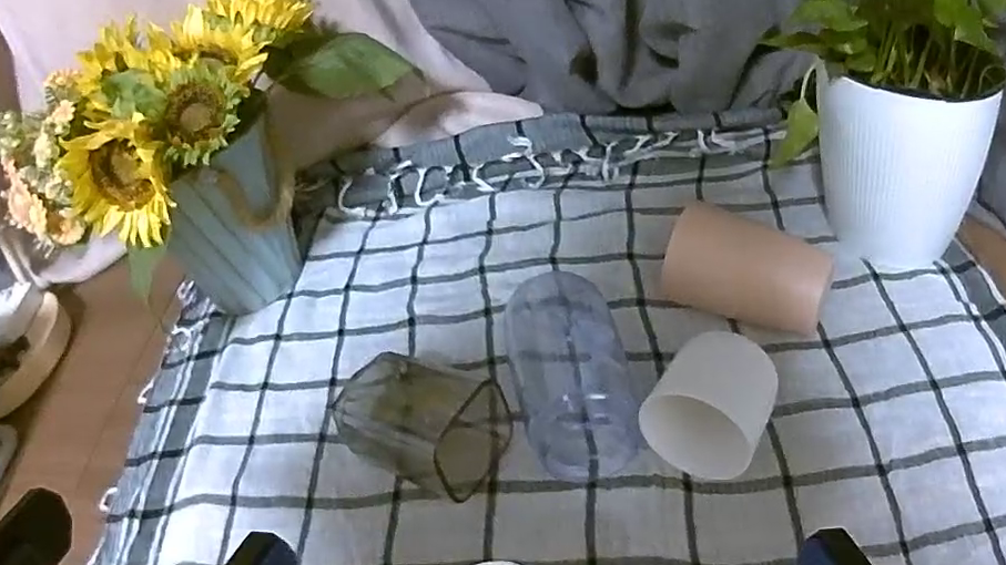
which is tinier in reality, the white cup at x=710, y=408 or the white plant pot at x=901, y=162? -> white cup
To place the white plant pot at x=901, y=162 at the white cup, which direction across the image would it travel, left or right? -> left
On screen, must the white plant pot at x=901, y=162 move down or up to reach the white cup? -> down
